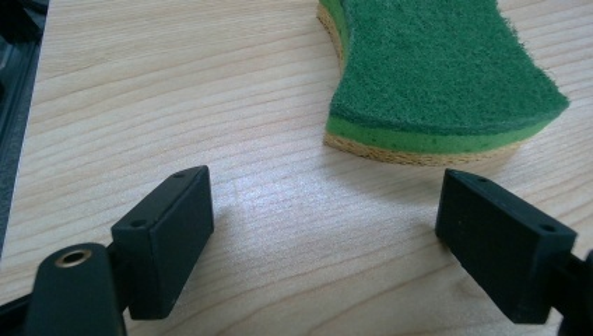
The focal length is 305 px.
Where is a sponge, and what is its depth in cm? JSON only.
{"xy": [433, 77], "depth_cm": 10.1}
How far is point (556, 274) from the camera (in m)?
0.060
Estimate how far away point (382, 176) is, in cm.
11.5
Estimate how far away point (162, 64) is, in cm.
14.0
